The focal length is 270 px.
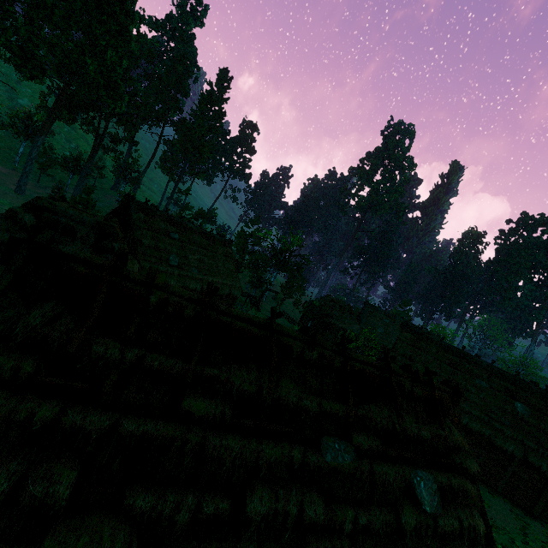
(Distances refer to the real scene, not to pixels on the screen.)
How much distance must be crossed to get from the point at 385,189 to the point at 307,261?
1486 inches

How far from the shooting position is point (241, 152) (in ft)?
224

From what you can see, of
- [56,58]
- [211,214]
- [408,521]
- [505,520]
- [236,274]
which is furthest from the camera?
[211,214]

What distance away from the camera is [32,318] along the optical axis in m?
4.36

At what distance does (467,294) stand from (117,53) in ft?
289

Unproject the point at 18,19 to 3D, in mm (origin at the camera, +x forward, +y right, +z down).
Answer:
(25125, -23437, -23358)

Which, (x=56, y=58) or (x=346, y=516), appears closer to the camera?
(x=346, y=516)

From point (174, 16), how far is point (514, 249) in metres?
91.8

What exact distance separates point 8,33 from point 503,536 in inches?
2193

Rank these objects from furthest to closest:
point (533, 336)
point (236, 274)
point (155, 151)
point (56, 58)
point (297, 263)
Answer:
point (533, 336) > point (155, 151) > point (297, 263) > point (56, 58) > point (236, 274)

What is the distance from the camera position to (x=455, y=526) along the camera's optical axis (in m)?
6.56

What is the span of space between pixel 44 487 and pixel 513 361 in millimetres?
77031

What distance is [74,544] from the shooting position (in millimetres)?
3465

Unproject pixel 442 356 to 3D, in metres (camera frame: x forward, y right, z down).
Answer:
(24.27, 14.90, 7.32)

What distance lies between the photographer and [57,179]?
47.7 metres

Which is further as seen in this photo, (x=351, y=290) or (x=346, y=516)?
(x=351, y=290)

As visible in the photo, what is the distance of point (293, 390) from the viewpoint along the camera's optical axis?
6.14m

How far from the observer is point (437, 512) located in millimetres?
6465

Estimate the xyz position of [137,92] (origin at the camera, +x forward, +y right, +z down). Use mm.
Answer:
(43125, -21495, -28503)

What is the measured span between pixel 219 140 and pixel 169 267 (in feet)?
172

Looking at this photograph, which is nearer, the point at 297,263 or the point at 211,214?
the point at 297,263

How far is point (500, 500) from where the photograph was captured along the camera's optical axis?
18.3m

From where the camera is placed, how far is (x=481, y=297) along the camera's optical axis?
77625 millimetres
